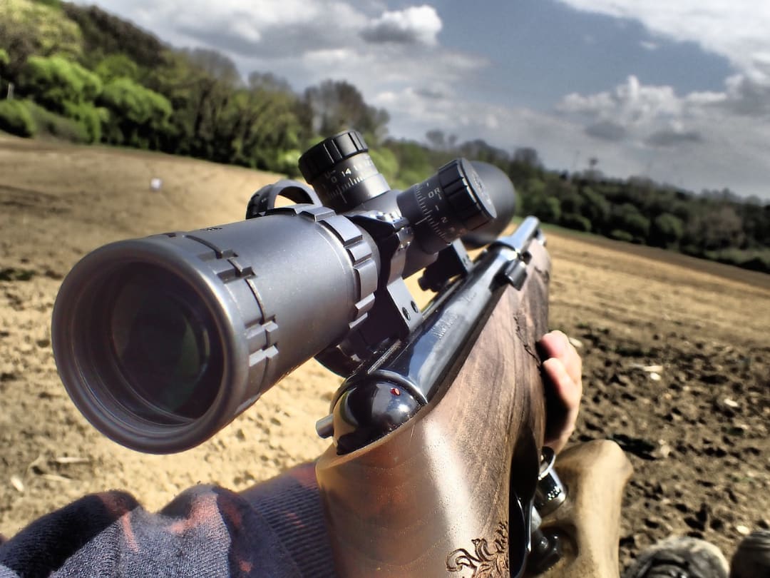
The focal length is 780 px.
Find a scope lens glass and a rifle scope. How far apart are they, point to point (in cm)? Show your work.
Scope lens glass: at (160, 345), depth ≈ 19.1 cm
Rifle scope: at (252, 295), depth ≈ 18.0 cm
Difference in the image plane ≈ 2.7 cm
Depth difference = 19.1 - 18.0 = 1.1 cm
Straight-line distance = √(difference in the image plane² + depth difference²) = √(2.7² + 1.1²) = 2.9 cm
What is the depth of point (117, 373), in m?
0.19
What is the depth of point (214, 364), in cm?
18.5
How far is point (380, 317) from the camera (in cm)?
26.3
